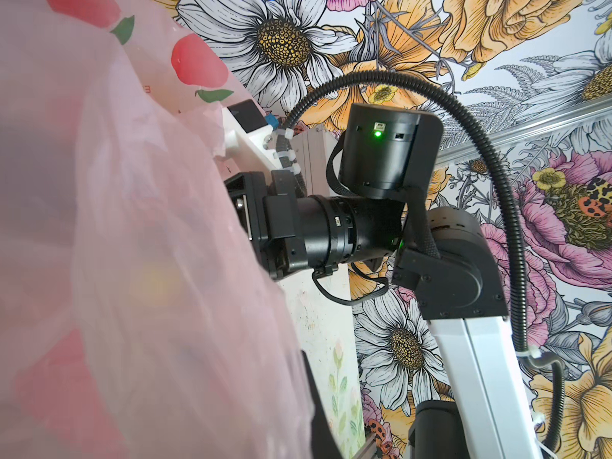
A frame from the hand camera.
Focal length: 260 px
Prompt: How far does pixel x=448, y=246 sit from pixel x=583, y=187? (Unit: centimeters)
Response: About 74.5 centimeters.

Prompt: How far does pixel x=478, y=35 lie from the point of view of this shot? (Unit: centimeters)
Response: About 49.2 centimeters.

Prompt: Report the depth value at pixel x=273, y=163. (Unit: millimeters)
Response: About 226 millimeters.

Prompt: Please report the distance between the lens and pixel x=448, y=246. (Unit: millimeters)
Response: About 205 millimeters.

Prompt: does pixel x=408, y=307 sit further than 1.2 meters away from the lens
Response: No.

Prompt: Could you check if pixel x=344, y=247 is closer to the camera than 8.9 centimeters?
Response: No.

